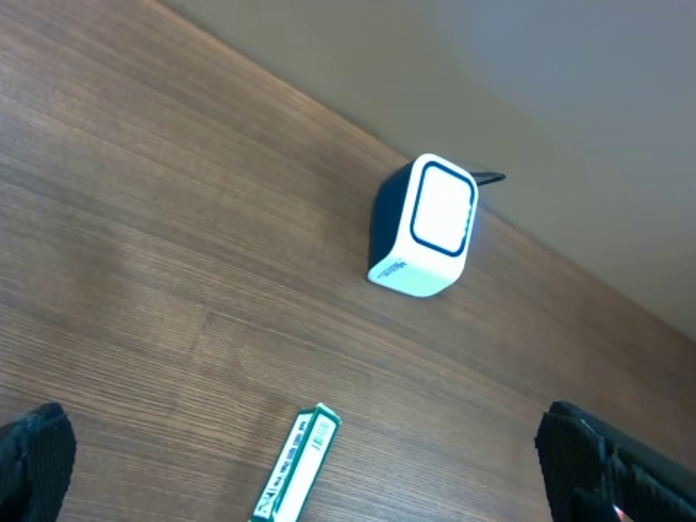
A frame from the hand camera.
Question: What's the depth to pixel (112, 432)? (Unit: cm) Return JSON.
Answer: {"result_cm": 30.7}

Question: Tell me which of pixel (637, 189) and pixel (630, 348) sits nearer to the lens. Return JSON.
Answer: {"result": "pixel (637, 189)"}

Question: how far past pixel (64, 118) is pixel (448, 325), depth-wise
(Unit: cm) Return JSON.
Answer: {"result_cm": 17.5}

Question: If I'm looking through this camera, how far away is pixel (631, 286)? (Unit: cm) Return JSON.
Answer: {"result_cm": 76.9}

Question: distance from camera to pixel (509, 170)? (Unit: cm) Return JSON.
Answer: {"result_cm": 59.7}

